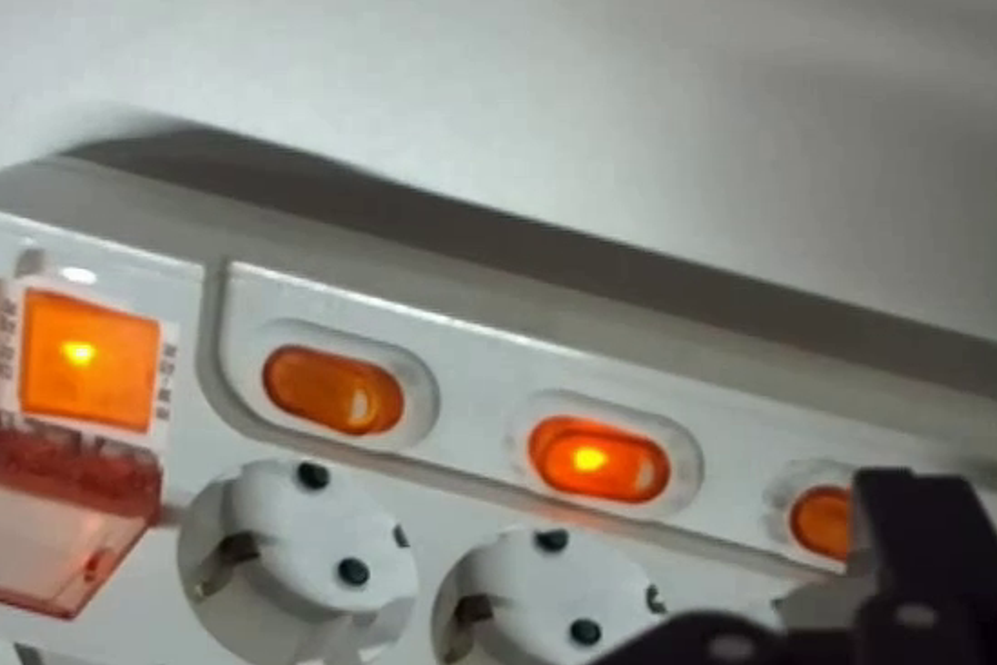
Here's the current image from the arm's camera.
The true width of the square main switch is 0.02 m.
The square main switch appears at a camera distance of 0.21 m.
